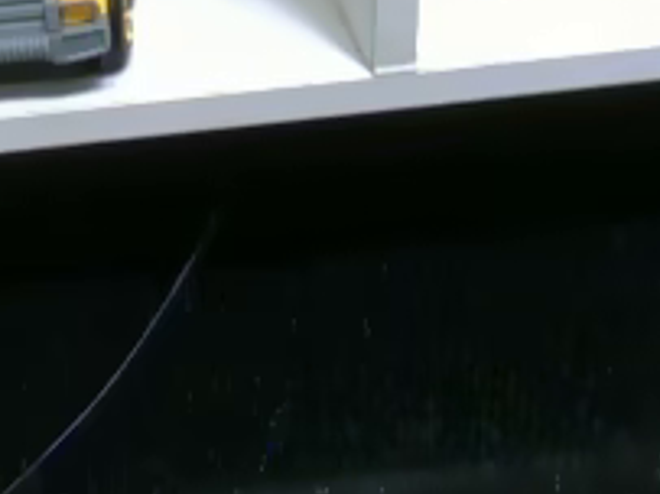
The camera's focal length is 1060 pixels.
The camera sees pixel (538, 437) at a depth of 0.324 m.
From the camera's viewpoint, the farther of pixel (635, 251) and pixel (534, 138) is pixel (534, 138).
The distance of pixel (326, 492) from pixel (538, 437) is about 0.067 m.
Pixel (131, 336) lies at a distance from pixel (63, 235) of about 0.069 m.
